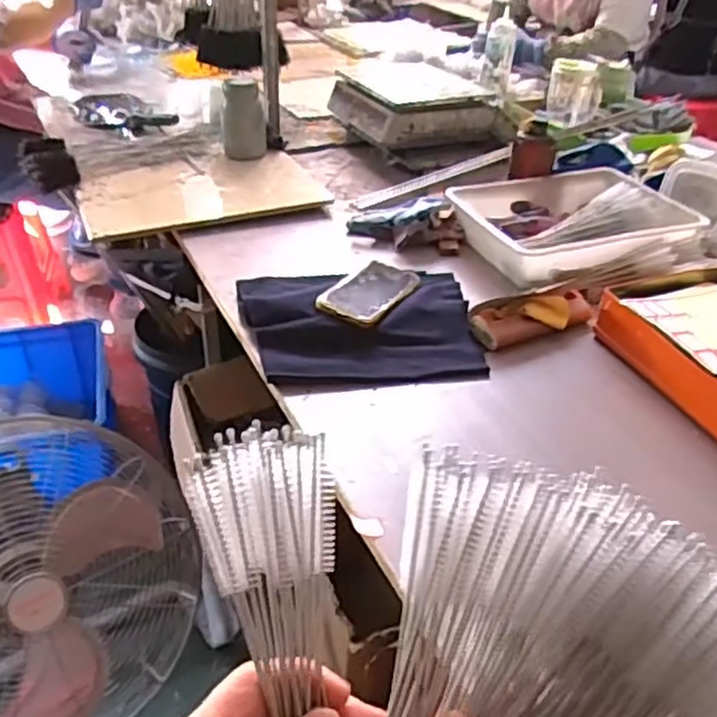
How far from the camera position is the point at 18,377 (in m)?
1.568

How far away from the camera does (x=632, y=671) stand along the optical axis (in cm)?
28.0

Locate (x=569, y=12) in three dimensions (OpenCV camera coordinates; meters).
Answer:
(0.557, -0.912, 1.870)

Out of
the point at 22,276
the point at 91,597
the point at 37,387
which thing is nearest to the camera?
the point at 91,597

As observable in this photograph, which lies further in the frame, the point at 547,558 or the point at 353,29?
the point at 353,29

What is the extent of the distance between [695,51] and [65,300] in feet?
6.888

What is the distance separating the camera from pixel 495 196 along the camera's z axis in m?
1.123

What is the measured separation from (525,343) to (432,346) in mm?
124

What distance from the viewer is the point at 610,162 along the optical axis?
1.224 meters

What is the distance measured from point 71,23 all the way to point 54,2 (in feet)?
0.222

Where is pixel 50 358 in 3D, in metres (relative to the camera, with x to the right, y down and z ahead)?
(-0.691, 0.001, 1.593)

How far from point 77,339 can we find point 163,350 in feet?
1.053

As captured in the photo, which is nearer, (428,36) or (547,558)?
(547,558)

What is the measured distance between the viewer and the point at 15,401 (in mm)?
1567

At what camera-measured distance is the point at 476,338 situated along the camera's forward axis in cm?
85.7

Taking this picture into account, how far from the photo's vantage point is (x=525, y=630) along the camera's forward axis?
0.300 metres

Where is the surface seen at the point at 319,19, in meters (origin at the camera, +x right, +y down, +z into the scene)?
(-0.118, -1.011, 2.113)

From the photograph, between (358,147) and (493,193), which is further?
(358,147)

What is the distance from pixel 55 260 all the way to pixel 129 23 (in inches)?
26.38

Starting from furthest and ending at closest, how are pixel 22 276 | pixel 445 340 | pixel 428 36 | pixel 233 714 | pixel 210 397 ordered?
pixel 428 36
pixel 22 276
pixel 210 397
pixel 445 340
pixel 233 714

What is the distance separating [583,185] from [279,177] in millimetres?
506

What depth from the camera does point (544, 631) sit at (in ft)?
0.975

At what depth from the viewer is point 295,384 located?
789 mm
